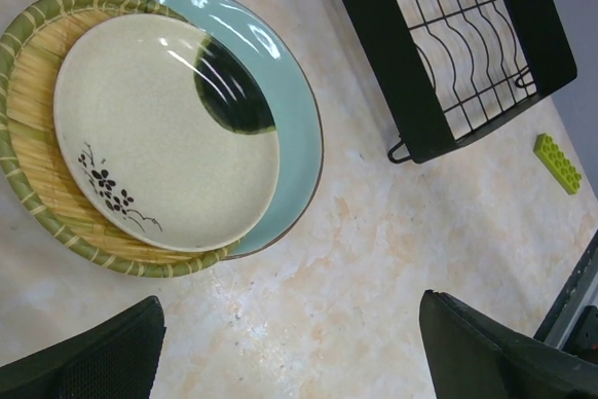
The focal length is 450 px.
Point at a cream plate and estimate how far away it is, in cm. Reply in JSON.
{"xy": [167, 138], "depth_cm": 29.0}
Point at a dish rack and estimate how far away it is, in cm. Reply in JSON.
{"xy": [471, 57], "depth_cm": 49.9}
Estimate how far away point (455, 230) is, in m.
0.479
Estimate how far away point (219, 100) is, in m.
0.316
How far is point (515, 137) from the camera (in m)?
0.565
